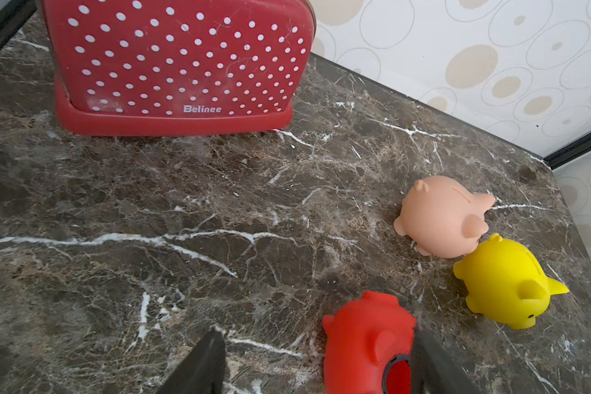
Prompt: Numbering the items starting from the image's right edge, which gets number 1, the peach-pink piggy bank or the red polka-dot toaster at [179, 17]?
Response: the peach-pink piggy bank

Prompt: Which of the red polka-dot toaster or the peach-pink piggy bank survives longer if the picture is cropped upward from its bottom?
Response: the red polka-dot toaster

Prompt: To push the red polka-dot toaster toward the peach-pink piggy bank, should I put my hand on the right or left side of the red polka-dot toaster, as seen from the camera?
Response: left

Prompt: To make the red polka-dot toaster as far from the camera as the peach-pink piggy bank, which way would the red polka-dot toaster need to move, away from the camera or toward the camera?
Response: away from the camera

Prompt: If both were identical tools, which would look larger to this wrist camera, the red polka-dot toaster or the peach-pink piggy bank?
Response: the red polka-dot toaster

